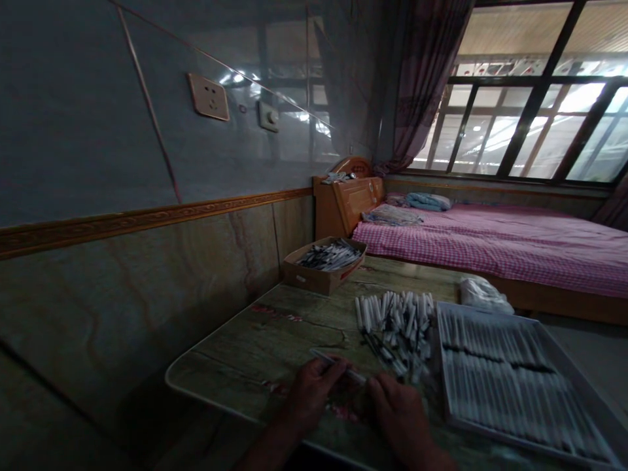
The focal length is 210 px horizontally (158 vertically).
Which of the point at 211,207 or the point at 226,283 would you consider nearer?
the point at 211,207

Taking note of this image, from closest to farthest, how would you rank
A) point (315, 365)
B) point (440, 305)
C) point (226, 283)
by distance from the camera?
1. point (315, 365)
2. point (440, 305)
3. point (226, 283)

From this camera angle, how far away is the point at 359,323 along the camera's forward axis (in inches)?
19.64

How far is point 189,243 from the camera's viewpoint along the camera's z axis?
1.953ft

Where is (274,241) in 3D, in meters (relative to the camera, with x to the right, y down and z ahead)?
(-0.153, 0.029, 0.900)

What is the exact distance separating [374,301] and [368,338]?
0.133m

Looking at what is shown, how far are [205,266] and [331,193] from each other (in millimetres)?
663

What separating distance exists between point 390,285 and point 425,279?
0.489 feet

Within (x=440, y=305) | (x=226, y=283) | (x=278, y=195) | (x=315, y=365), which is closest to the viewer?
(x=315, y=365)

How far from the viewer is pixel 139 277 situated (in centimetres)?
52.8

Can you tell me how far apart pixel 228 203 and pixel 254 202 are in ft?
0.345

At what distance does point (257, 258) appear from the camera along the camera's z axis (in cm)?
83.3

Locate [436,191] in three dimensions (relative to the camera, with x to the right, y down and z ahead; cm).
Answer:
(155.8, -76.2, 236.6)

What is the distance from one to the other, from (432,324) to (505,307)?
212mm

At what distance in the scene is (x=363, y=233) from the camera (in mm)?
1048

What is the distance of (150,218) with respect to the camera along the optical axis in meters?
0.505

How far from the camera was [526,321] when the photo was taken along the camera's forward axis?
0.428 metres

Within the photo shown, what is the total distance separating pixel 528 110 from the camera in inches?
58.50

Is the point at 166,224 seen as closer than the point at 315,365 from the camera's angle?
No

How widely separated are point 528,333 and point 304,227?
97.7 cm

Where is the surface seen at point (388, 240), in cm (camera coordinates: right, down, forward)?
(37.5, 3.3, 98.6)

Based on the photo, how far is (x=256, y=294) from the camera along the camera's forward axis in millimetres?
860
